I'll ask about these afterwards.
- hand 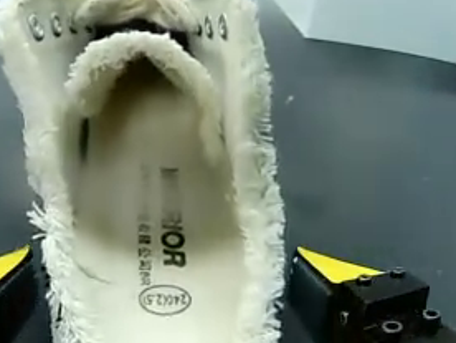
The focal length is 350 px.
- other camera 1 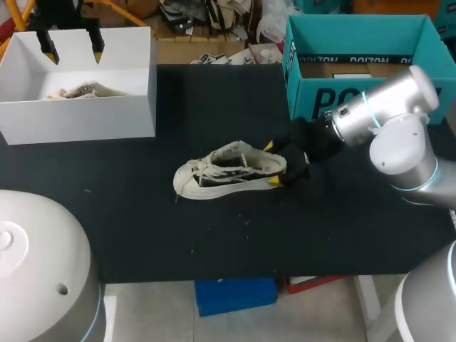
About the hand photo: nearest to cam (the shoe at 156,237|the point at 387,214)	the shoe at 156,237
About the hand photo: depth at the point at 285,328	0.135 m
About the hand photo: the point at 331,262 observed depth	0.101 m
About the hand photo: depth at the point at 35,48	0.098 m
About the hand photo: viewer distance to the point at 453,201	0.206 m
